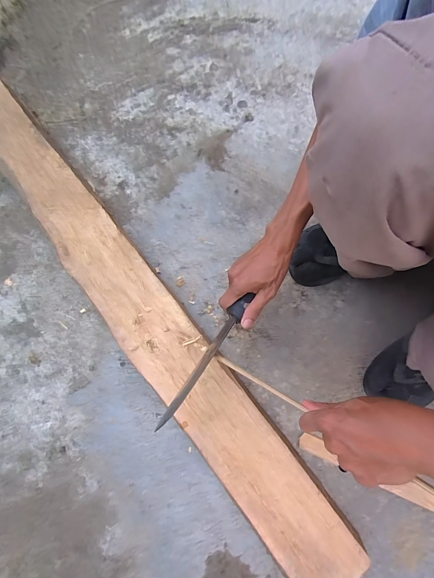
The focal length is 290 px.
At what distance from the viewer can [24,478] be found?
0.533 meters

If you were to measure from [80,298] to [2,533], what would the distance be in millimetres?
418

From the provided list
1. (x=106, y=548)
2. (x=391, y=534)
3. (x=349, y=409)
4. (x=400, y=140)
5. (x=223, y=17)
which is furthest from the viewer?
(x=223, y=17)

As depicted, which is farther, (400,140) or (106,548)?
(106,548)

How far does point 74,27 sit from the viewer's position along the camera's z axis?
767mm

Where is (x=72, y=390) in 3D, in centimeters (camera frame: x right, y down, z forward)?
(-25.5, 19.1, 56.0)

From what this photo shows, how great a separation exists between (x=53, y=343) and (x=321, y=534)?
560 mm

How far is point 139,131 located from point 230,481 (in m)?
0.702

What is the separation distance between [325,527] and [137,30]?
106.5 centimetres

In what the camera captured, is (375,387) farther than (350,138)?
Yes

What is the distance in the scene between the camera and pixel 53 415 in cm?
55.4

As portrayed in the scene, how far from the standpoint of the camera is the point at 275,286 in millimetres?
419

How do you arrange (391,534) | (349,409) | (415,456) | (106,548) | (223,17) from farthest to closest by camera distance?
(223,17) > (106,548) > (391,534) > (349,409) > (415,456)

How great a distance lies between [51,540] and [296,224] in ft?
2.147

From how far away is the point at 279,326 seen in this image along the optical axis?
0.531 m

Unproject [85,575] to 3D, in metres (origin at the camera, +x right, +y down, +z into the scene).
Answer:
(-0.210, 0.477, 0.481)

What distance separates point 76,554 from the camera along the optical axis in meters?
0.492

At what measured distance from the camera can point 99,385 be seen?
553 mm

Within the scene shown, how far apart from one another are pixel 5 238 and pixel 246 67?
2.074 ft

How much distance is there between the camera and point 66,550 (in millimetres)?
496

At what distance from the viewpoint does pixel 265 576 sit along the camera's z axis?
0.438 meters

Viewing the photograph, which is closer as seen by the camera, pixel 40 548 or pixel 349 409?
pixel 349 409

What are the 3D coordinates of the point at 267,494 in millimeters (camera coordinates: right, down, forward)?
(82, 319, 422)
